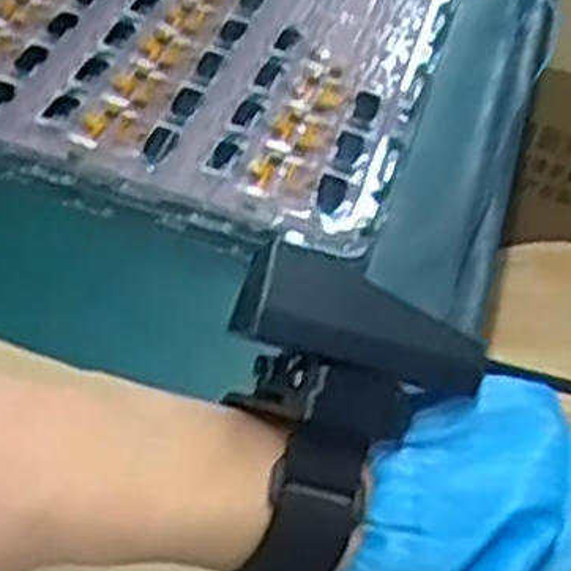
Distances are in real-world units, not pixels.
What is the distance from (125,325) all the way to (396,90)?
224 mm

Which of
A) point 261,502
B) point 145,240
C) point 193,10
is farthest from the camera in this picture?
point 193,10

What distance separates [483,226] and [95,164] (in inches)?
8.17

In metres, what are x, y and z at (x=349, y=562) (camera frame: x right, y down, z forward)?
(0.018, 0.080, 0.331)

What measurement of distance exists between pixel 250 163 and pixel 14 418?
1.018 ft

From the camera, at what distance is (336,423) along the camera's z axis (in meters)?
0.332

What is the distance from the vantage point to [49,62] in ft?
2.109

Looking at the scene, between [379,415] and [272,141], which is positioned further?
[272,141]

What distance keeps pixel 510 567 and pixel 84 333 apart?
32.1cm

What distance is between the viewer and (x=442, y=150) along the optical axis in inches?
26.08

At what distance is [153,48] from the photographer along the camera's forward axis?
683 mm

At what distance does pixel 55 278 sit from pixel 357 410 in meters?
0.289

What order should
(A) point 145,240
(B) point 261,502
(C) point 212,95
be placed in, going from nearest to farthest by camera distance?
(B) point 261,502 → (A) point 145,240 → (C) point 212,95

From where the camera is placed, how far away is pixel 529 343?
105.4cm

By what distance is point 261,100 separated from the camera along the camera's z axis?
2.150ft

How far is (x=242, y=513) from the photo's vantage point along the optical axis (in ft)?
1.060

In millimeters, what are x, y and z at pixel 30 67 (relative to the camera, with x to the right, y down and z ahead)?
(-145, -124, 640)

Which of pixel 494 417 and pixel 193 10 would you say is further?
pixel 193 10

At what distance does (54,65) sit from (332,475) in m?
0.389

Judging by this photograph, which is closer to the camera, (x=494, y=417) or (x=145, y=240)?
(x=494, y=417)

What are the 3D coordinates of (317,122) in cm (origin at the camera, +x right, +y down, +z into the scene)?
(1.8, -9.2, 65.0)

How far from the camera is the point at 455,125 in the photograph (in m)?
0.684

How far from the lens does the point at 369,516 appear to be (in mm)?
327
